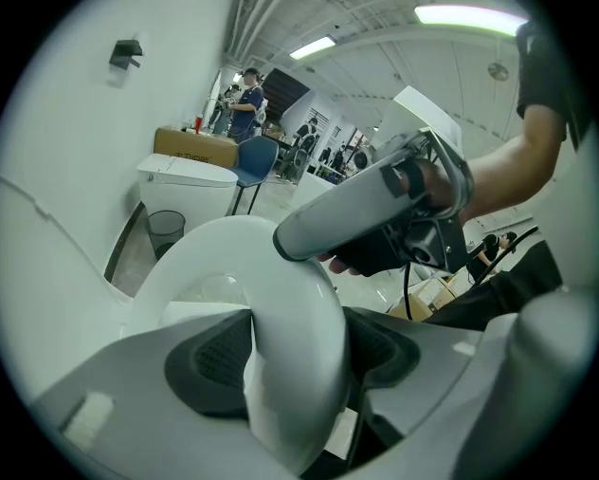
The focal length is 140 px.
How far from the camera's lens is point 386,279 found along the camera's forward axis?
181.0 cm

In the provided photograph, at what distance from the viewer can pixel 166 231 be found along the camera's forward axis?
28.38 inches

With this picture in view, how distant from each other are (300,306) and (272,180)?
126.63 inches

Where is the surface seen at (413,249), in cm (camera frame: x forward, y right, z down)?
(10.7, 10.0, 0.9)

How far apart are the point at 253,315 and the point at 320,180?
2318 mm

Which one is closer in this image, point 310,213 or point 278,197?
point 310,213

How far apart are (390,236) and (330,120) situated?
490.5 cm

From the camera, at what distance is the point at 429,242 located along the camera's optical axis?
0.279 feet

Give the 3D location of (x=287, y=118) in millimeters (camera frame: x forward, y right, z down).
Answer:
(3632, -353, -3763)

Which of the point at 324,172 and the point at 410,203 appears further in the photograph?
the point at 324,172

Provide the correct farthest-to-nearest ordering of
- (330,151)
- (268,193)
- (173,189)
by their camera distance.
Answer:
(330,151) → (268,193) → (173,189)

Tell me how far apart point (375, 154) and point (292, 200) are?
7.787 feet

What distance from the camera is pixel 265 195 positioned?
215.2cm

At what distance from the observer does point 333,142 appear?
156.88 inches

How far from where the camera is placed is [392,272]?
2.095 metres

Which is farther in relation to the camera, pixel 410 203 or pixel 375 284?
pixel 375 284

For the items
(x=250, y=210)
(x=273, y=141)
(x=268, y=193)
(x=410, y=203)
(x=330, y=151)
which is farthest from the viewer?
(x=330, y=151)

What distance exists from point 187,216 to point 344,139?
189.33 inches

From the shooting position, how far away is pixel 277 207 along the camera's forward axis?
2009 millimetres

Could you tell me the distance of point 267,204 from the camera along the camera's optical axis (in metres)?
1.947

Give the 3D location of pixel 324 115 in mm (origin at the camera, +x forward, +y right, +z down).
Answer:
(3399, 749, -3662)

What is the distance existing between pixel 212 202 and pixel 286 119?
4470mm

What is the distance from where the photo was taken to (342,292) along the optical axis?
4.032ft
